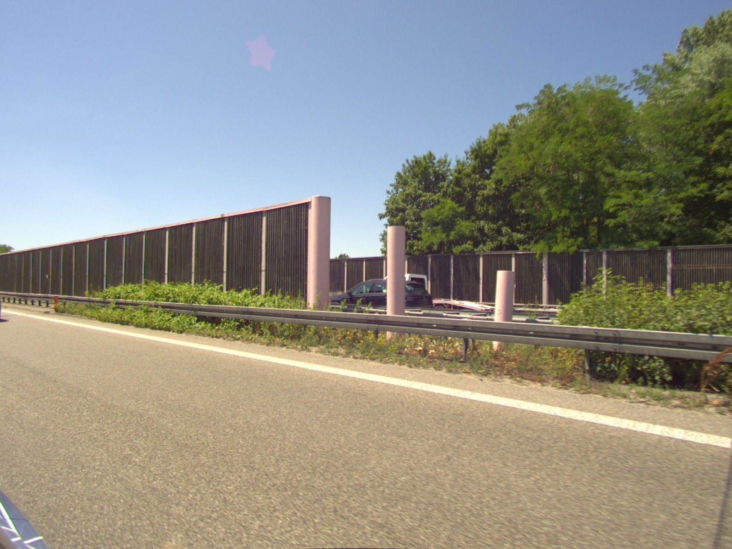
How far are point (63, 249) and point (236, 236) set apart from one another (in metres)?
16.5

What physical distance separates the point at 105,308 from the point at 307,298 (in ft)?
32.0

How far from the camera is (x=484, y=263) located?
2924cm

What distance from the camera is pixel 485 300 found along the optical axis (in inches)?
497

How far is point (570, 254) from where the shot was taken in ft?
85.9

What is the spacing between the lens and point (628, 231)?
26594mm

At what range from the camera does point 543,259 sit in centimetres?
2689

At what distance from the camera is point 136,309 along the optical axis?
15.2 metres

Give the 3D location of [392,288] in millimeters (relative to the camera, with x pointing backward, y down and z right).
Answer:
(-10028, 310, 575)

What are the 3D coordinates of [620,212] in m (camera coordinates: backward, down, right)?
(-25.24, -3.33, 13.93)

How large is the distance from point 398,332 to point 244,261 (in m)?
7.26

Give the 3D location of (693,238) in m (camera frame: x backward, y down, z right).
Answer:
(-24.56, -1.86, 17.42)

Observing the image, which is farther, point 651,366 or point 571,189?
point 571,189

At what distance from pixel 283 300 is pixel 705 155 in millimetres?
25613

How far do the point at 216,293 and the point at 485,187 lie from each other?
23.2m

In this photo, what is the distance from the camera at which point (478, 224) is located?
30.7 meters

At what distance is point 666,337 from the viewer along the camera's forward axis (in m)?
5.70

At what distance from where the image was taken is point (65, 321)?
16549 mm

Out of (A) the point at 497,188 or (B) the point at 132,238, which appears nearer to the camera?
(B) the point at 132,238

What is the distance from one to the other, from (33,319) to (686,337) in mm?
20477

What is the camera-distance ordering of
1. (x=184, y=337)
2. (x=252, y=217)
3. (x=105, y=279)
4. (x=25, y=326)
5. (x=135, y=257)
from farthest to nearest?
(x=105, y=279) > (x=135, y=257) > (x=25, y=326) > (x=252, y=217) > (x=184, y=337)

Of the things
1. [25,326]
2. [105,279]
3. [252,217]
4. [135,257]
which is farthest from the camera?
[105,279]

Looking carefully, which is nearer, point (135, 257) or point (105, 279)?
point (135, 257)
